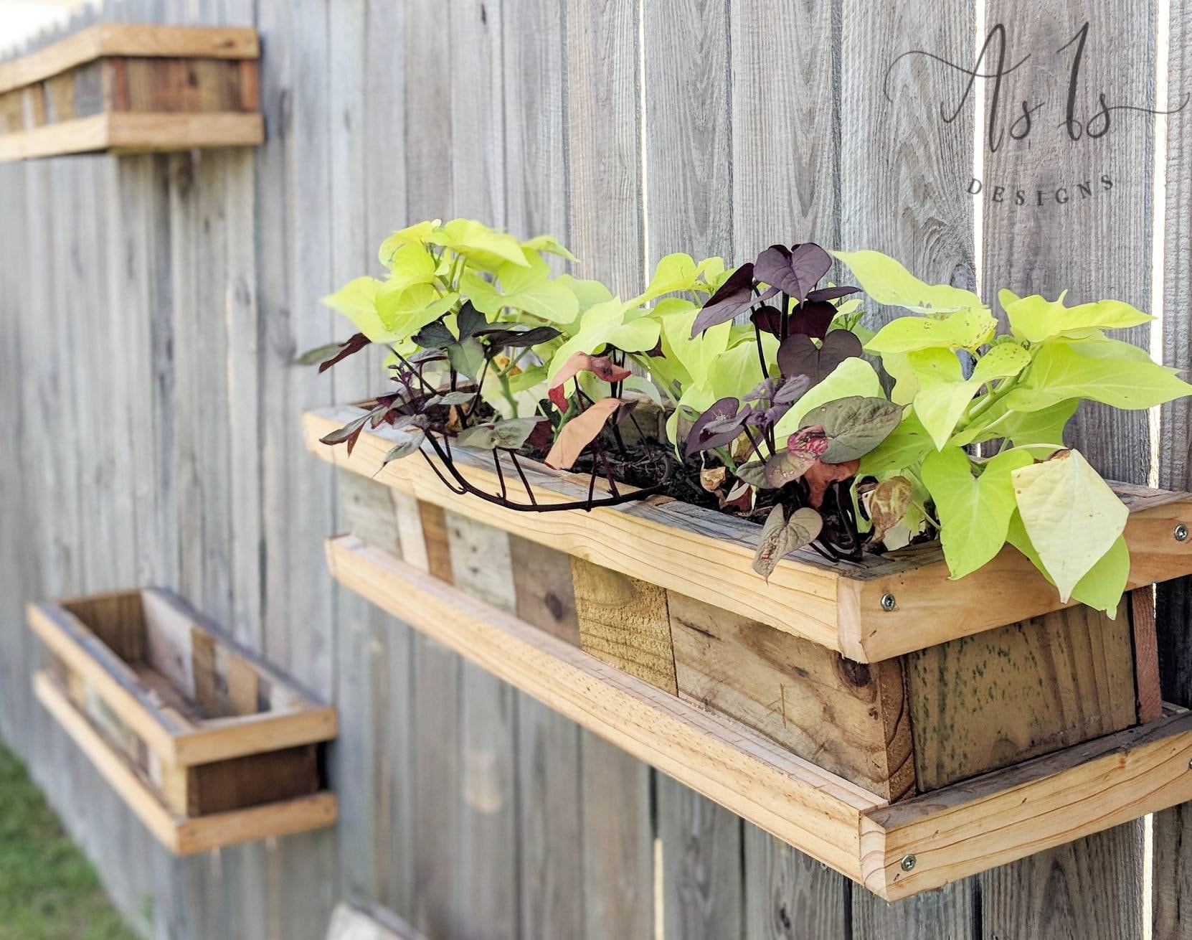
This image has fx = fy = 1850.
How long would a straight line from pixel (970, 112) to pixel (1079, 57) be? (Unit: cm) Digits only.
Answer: 10.0
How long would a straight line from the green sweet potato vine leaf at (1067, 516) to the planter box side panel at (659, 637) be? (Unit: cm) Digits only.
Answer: 36.0
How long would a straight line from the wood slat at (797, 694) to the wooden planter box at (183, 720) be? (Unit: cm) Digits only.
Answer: 147.4
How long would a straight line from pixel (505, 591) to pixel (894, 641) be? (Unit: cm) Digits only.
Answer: 50.9
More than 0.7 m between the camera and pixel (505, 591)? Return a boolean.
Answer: true
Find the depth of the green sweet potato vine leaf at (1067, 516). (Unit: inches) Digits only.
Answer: 41.1
